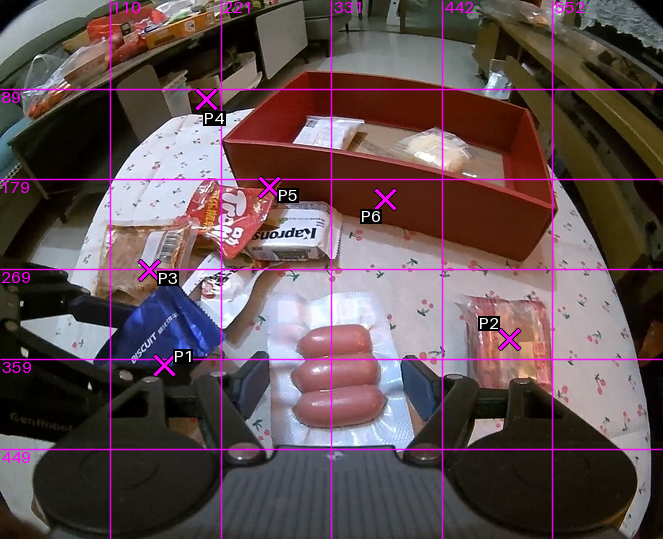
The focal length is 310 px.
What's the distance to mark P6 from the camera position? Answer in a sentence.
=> In camera coordinates, mark P6 has a depth of 241 millimetres.
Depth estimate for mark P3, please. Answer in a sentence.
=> Mark P3 sits 225 millimetres from the camera.
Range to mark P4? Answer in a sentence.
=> In camera coordinates, mark P4 has a depth of 742 millimetres.
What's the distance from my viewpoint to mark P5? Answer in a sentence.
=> Relative to the camera, mark P5 sits at a depth of 278 millimetres.
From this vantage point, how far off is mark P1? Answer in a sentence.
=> The z-distance from the camera to mark P1 is 154 millimetres.
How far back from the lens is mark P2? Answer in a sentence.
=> The camera's distance to mark P2 comes out to 179 millimetres.
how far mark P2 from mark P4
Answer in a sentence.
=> The distance separating mark P2 and mark P4 is roughly 958 millimetres.
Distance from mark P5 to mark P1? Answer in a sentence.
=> distance from mark P1 to mark P5 is roughly 189 millimetres
